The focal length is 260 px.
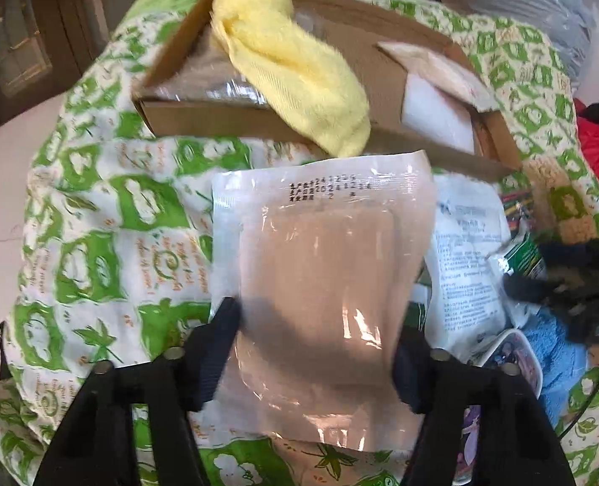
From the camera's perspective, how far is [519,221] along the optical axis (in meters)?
0.170

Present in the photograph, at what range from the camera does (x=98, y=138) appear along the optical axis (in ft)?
0.408

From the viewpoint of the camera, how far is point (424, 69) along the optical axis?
0.597ft

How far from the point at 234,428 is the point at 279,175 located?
0.123 m

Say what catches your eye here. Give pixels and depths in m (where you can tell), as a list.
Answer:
- clear pouch (322,269)
- cardboard box (402,63): 0.201 m

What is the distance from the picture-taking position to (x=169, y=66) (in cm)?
13.0

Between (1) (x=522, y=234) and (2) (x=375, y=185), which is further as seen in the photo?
(1) (x=522, y=234)

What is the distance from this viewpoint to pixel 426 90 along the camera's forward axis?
0.187 meters

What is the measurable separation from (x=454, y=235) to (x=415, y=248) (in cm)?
9.0

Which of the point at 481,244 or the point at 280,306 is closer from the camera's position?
the point at 280,306

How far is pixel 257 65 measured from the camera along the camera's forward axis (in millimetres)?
108

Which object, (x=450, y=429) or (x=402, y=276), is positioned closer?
(x=450, y=429)

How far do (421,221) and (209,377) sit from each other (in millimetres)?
94

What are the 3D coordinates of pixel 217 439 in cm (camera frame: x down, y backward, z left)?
(9.2, -9.2, 3.9)

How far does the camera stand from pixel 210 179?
0.138 metres

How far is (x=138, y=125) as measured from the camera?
14.4cm

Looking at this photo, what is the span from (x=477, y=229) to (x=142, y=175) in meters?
0.226

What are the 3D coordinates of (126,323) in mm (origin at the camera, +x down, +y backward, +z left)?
(39, -102, 84)
